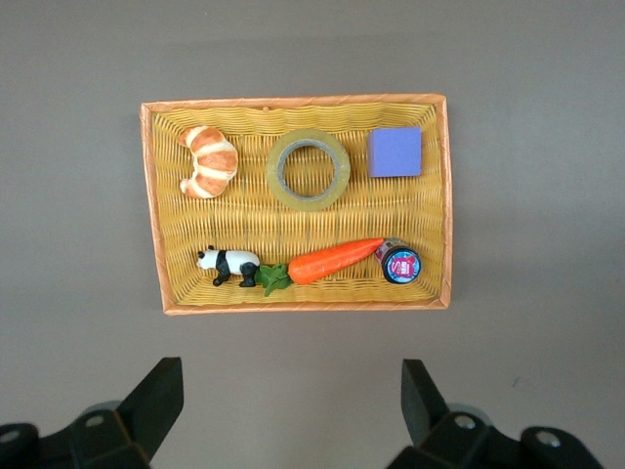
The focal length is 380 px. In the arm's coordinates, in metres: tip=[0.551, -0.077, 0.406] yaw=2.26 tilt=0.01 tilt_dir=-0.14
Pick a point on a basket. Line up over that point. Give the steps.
Basket: pixel (408, 209)
Spot straight below the gripper: (311, 256)
Offset right in the image ~ 0.143 m
Offset up in the image ~ 0.064 m
Image right, in the arm's axes = (cos(yaw), sin(yaw)) = (cos(2.26), sin(2.26)) = (-0.636, 0.772)
Image up, in the arm's axes = (-sin(yaw), cos(yaw)) = (-0.772, -0.636)
Move = offset right * image right + offset up * image up = 0.143 * (-0.636, 0.772) + 0.064 * (-0.772, -0.636) = (-0.140, 0.070) m
Target = tip + move = (0.551, -0.077) + (-0.140, 0.070) = (0.411, -0.007) m
Length of the move = sqrt((-0.140)**2 + 0.070**2) = 0.157 m
Already lined up (within 0.02 m)? 0.157 >= 0.02, so no
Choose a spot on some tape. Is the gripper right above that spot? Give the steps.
Tape: pixel (303, 137)
Spot straight below the gripper: (311, 256)
Offset right in the image ~ -0.006 m
Offset up in the image ~ 0.162 m
Image right, in the arm's axes = (cos(yaw), sin(yaw)) = (cos(2.26), sin(2.26)) = (-0.636, 0.772)
Image up, in the arm's axes = (-sin(yaw), cos(yaw)) = (-0.772, -0.636)
Move = offset right * image right + offset up * image up = -0.006 * (-0.636, 0.772) + 0.162 * (-0.772, -0.636) = (-0.121, -0.108) m
Target = tip + move = (0.551, -0.077) + (-0.121, -0.108) = (0.430, -0.185) m
Length of the move = sqrt((-0.121)**2 + (-0.108)**2) = 0.162 m
Lined up (within 0.02 m)? 0.162 >= 0.02, so no
